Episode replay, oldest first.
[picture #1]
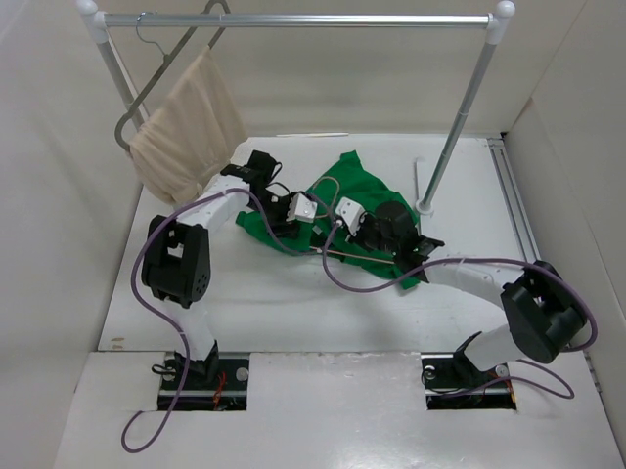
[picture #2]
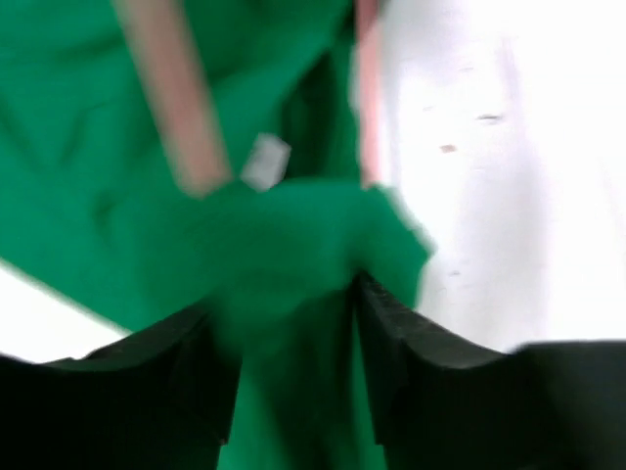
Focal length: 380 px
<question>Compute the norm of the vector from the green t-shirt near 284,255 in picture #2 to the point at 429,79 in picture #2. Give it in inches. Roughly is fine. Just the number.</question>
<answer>6</answer>
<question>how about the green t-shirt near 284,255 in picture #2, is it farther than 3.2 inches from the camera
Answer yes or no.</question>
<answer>yes</answer>
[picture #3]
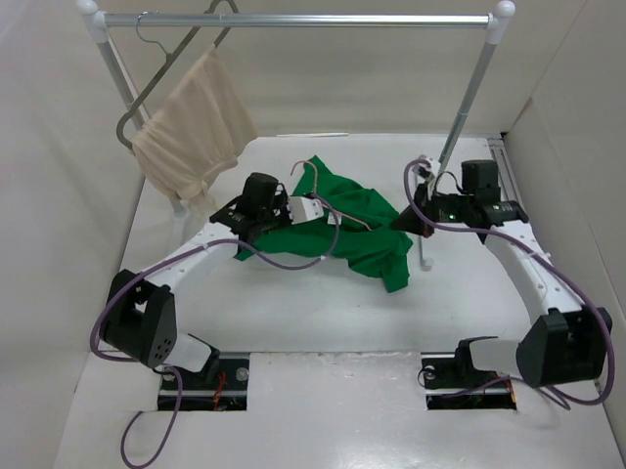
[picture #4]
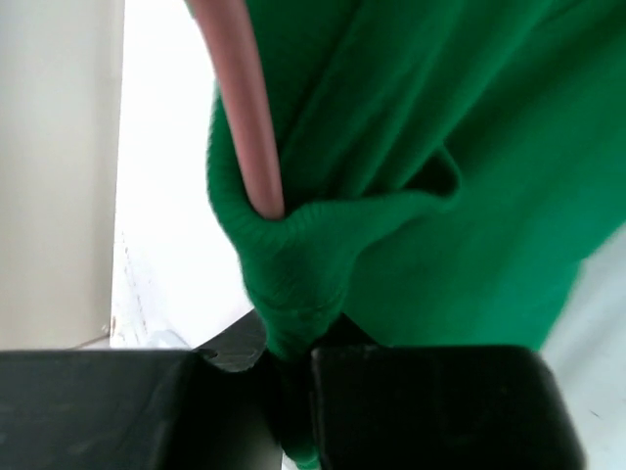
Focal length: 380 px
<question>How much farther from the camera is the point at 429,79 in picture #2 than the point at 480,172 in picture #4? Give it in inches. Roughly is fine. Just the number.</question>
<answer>1</answer>
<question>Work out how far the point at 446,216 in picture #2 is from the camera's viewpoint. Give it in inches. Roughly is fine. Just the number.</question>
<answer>9</answer>
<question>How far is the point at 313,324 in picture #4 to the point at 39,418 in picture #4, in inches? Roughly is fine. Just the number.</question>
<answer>2</answer>
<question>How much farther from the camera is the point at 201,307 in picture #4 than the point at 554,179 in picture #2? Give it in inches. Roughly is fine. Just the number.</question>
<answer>8</answer>
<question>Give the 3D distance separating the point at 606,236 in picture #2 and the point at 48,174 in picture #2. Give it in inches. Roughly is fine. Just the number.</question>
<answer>13</answer>
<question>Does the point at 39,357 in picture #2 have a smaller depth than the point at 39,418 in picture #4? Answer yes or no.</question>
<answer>no</answer>
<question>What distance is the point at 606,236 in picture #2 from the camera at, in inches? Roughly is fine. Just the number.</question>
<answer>8</answer>
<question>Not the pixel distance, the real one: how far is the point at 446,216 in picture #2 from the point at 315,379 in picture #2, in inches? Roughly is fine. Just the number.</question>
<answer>5</answer>
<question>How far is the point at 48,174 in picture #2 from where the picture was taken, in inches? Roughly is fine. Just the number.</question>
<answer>9</answer>
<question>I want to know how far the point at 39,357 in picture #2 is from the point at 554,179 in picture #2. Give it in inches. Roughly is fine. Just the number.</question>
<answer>14</answer>
